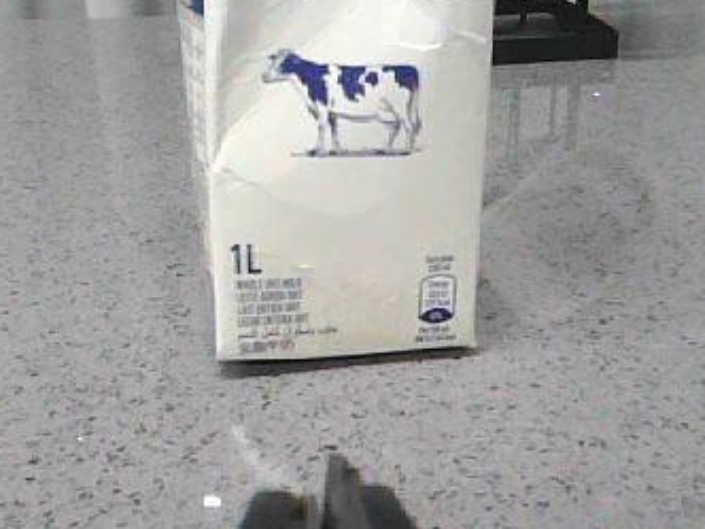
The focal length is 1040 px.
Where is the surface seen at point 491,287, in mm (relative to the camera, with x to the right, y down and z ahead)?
(44, 8, 334)

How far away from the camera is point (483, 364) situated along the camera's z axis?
289 mm

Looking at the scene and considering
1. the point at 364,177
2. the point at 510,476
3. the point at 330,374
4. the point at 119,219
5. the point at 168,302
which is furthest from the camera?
the point at 119,219

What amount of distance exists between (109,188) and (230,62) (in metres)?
0.19

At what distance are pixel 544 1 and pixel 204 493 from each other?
0.51m

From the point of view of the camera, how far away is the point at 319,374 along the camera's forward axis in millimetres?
285

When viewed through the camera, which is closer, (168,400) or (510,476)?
(510,476)

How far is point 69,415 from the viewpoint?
0.881 ft

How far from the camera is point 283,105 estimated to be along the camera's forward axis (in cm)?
25.6

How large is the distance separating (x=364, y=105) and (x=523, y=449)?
0.09m

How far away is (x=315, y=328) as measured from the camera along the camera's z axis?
0.28 meters

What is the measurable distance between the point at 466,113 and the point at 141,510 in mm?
124

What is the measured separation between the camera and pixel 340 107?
0.26 m

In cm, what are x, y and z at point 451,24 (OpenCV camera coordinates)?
(2.3, -5.7, 25.3)

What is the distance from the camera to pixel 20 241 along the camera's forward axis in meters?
0.38

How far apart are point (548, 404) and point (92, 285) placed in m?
0.16

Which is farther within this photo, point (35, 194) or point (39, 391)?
point (35, 194)

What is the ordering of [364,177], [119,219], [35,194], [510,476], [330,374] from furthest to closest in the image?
[35,194], [119,219], [330,374], [364,177], [510,476]

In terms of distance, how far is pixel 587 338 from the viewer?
11.93 inches

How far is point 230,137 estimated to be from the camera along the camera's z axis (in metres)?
0.26

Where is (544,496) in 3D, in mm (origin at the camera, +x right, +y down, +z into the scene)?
(44, 53, 236)

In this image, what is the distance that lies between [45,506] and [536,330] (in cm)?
14.9

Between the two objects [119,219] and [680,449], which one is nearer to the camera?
[680,449]
